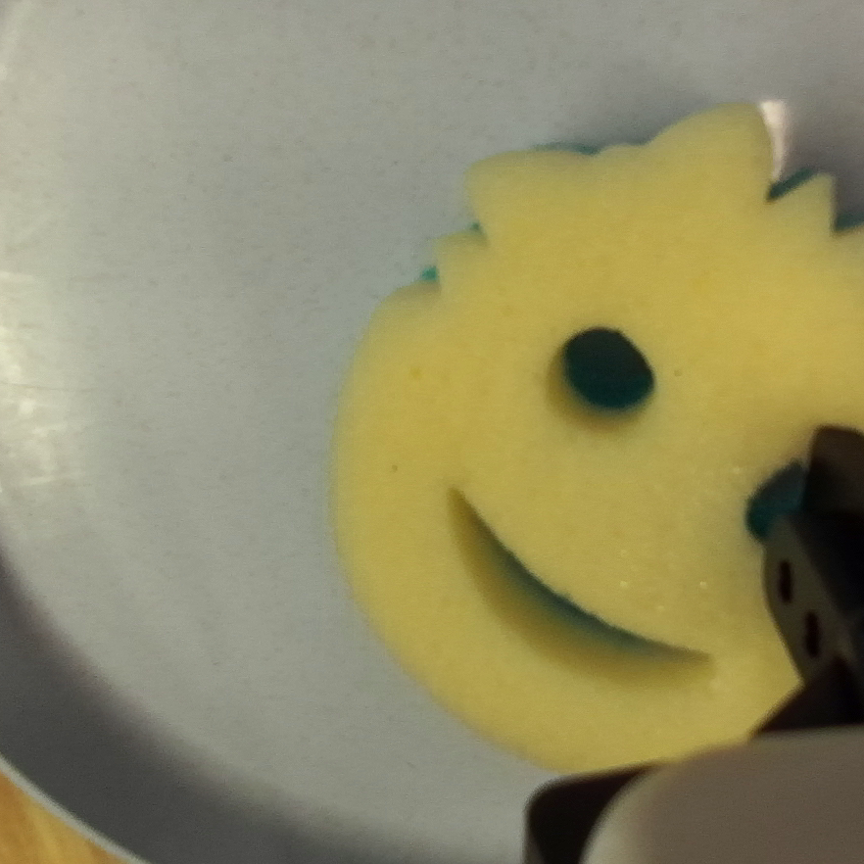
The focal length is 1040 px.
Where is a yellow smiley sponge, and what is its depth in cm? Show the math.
Position in the image: (653, 324)
Endpoints: (454, 714), (774, 187)
Apparent size = √((774 − 454)² + (714 − 187)²) = 617 px
Real size ≈ 9.4 cm
Depth = focal length × real size ÷ apparent size = 1040 × 9.4 ÷ 617 = 15.8 cm
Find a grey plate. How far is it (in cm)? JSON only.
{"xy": [111, 196], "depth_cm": 18.0}
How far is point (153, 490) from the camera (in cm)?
20.2
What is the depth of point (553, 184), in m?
0.146
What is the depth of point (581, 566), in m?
0.160
